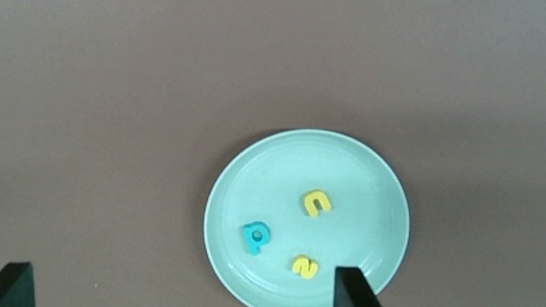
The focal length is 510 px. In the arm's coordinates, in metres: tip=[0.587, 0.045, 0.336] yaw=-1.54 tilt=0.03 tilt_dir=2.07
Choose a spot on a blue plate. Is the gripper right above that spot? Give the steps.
Blue plate: at (261, 228)
Spot straight below the gripper: (216, 108)
Offset right in the image ≈ 0.043 m
Offset up in the image ≈ -0.120 m
Image right, in the arm's axes = (cos(yaw), sin(yaw)) = (cos(-1.54), sin(-1.54)) = (0.031, -1.000)
Image up, in the arm's axes = (-sin(yaw), cos(yaw)) = (1.000, 0.031)
Move = offset right × image right + offset up × image up = 0.043 × (0.031, -1.000) + (-0.120) × (1.000, 0.031) = (-0.119, -0.047) m
Target = tip + move = (0.587, 0.045) + (-0.119, -0.047) = (0.468, -0.002) m
Length of the move = √((-0.119)² + (-0.047)²) = 0.128 m
Lined up (within 0.02 m)? 0.128 ≥ 0.02, so no
